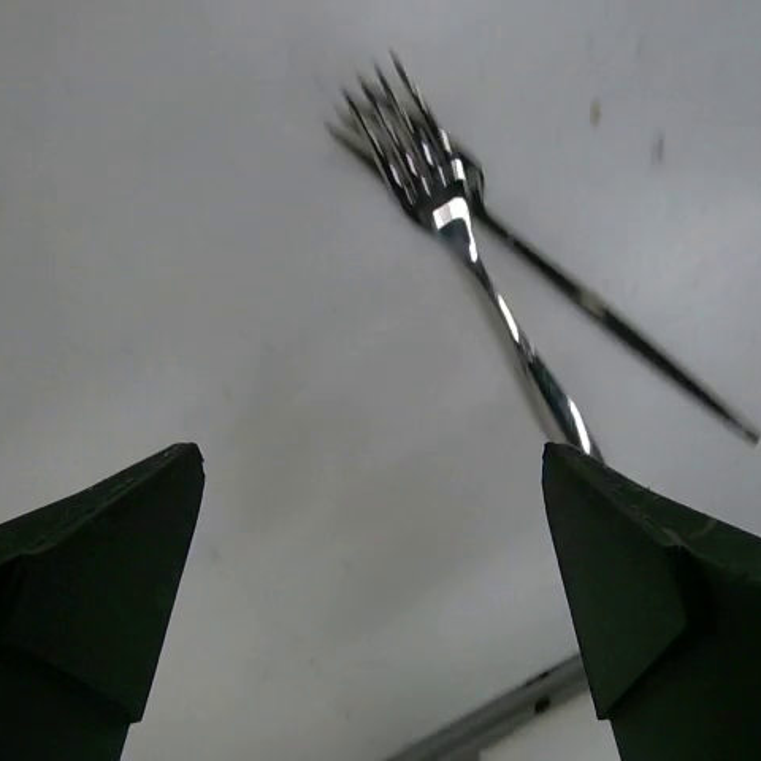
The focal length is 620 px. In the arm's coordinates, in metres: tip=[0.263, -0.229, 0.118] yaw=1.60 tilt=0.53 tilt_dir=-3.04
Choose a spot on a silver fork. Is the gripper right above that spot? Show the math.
Silver fork: at (474, 254)
Going straight down, the gripper lands at: (389, 330)
Error right in the image ≈ 0.034 m
Error up in the image ≈ 0.030 m
Image right, in the arm's axes = (cos(yaw), sin(yaw)) = (cos(1.60), sin(1.60)) = (-0.029, 1.000)
Image up, in the arm's axes = (-sin(yaw), cos(yaw)) = (-1.000, -0.029)
Move = error right × image right + error up × image up = 0.034 × (-0.029, 1.000) + 0.030 × (-1.000, -0.029) = (-0.031, 0.033) m
Goal = tip + move = (0.263, -0.229) + (-0.031, 0.033) = (0.232, -0.196) m
Distance to move = √((-0.031)² + 0.033²) = 0.045 m
Lined up (within 0.02 m)? 0.045 ≥ 0.02, so no
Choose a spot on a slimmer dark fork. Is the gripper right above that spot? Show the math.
Slimmer dark fork: at (609, 325)
Going straight down, the gripper lands at: (389, 330)
Error right in the image ≈ 0.089 m
Error up in the image ≈ 0.001 m
Image right, in the arm's axes = (cos(yaw), sin(yaw)) = (cos(1.60), sin(1.60)) = (-0.029, 1.000)
Image up, in the arm's axes = (-sin(yaw), cos(yaw)) = (-1.000, -0.029)
Move = error right × image right + error up × image up = 0.089 × (-0.029, 1.000) + 0.001 × (-1.000, -0.029) = (-0.004, 0.089) m
Goal = tip + move = (0.263, -0.229) + (-0.004, 0.089) = (0.259, -0.140) m
Distance to move = √((-0.004)² + 0.089²) = 0.089 m
Lined up (within 0.02 m)? 0.089 ≥ 0.02, so no
